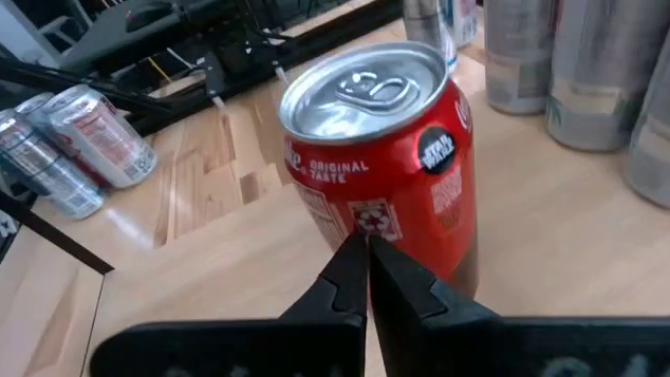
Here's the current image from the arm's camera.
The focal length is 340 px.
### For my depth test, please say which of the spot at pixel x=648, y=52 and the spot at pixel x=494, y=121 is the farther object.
The spot at pixel x=494, y=121

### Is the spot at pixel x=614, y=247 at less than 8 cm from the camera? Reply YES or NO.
NO

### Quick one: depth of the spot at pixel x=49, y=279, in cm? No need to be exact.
37 cm

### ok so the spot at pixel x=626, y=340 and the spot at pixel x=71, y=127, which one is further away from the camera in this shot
The spot at pixel x=71, y=127

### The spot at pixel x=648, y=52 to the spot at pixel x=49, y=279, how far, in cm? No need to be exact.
53 cm

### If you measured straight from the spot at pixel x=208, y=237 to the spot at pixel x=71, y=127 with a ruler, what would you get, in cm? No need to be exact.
25 cm

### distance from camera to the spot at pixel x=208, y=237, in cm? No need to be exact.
27 cm

